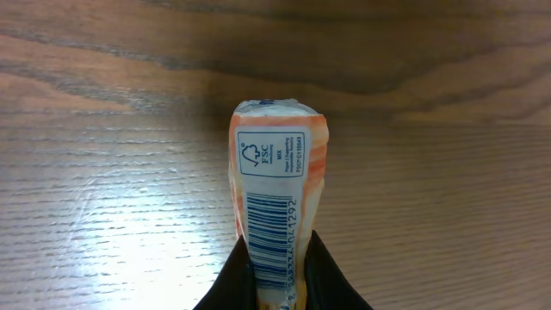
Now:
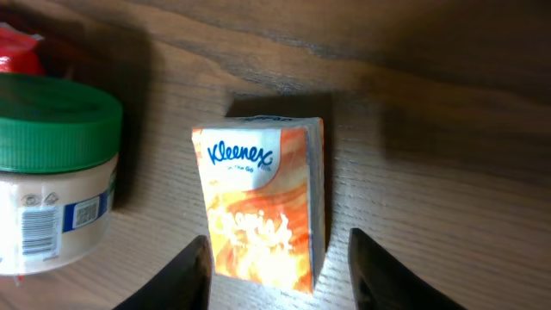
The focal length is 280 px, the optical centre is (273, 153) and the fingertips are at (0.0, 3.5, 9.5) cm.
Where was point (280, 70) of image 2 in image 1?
[129, 84]
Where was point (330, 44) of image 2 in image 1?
[175, 56]
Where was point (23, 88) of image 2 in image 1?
out of view
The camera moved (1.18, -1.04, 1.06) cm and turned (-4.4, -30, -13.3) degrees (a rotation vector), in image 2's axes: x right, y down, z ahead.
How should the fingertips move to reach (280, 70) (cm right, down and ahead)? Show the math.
Same point in image 1: (129, 84)
Lens distortion: small
Corrected for the turn = (129, 84) rotated by (4.4, 30, 13.3) degrees = (304, 56)
Disparity in x = 304 - 280 = 24 px
Pixels from centre = 304 - 273 = 31 px
Depth = (focal length * move right - pixels from centre * move ahead) / disparity = (280 * 1.18 - 31 * 1.06) / 24 = (330.4 - 32.86) / 24 = 297.54 / 24 = 12.4 cm
Right of the camera = (x - centre x) * depth / focal length = (280 - 273) * 12.4 / 280 = 0.3 cm
Down from the camera = (y - centre y) * depth / focal length = (70 - 153) * 12.4 / 280 = -3.7 cm
From the fingertips = (right, down, depth) - fingertips = (0.3, -3.7, 12.4) - (0.0, 3.5, 9.5) = (0.3, -7.2, 2.9) cm
Between the fingers? no
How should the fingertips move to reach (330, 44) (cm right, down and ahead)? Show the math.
Same point in image 1: (175, 56)
Lens distortion: small
Corrected for the turn = (175, 56) rotated by (4.4, 30, 13.3) degrees = (352, 30)
Disparity in x = 352 - 330 = 22 px
Pixels from centre = 352 - 273 = 79 px
Depth = (focal length * move right - pixels from centre * move ahead) / disparity = (280 * 1.18 - 79 * 1.06) / 22 = (330.4 - 83.74) / 22 = 246.66 / 22 = 11.2 cm
Right of the camera = (x - centre x) * depth / focal length = (330 - 273) * 11.2 / 280 = 2.3 cm
Down from the camera = (y - centre y) * depth / focal length = (44 - 153) * 11.2 / 280 = -4.4 cm
From the fingertips = (right, down, depth) - fingertips = (2.3, -4.4, 11.2) - (0.0, 3.5, 9.5) = (2.3, -7.9, 1.7) cm
Between the fingers? no
